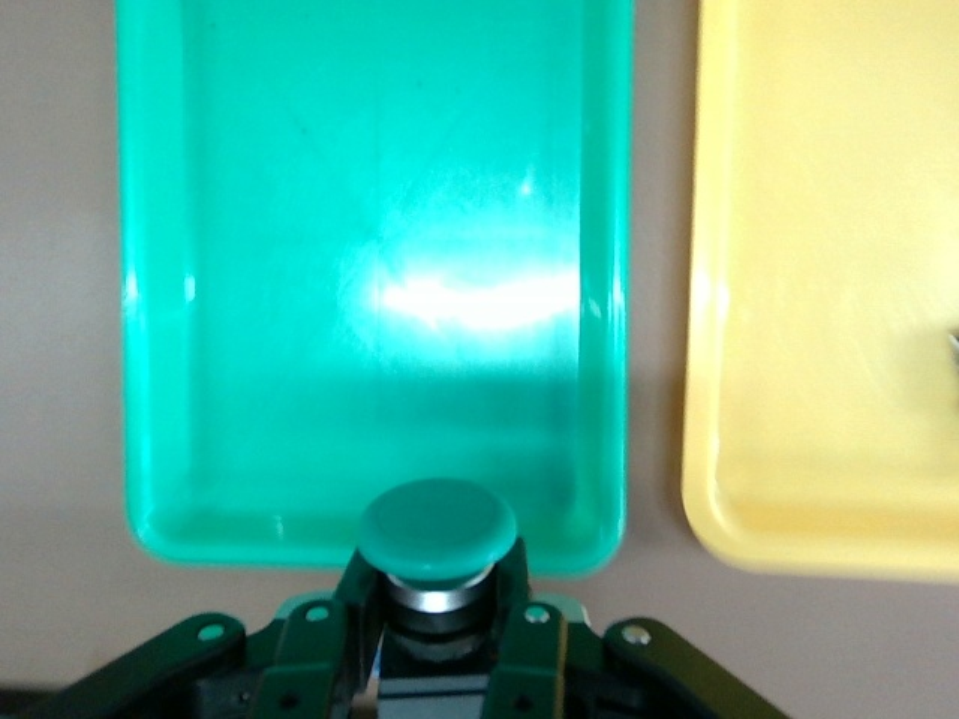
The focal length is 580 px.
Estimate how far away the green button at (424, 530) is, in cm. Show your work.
True size ≈ 3.7 cm
Opposite edges: (360, 530), (516, 530)
Size in the image = 516 - 360 = 156 px
Depth = focal length * true size / size in the image = 580 * 3.7 / 156 = 13.8 cm
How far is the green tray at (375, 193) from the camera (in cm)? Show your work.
True size ≈ 25.0 cm
Opposite edges: (123, 286), (624, 286)
Size in the image = 624 - 123 = 501 px
Depth = focal length * true size / size in the image = 580 * 25.0 / 501 = 28.9 cm
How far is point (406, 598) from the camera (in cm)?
12.9
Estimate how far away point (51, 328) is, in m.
0.318
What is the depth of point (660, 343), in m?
0.299
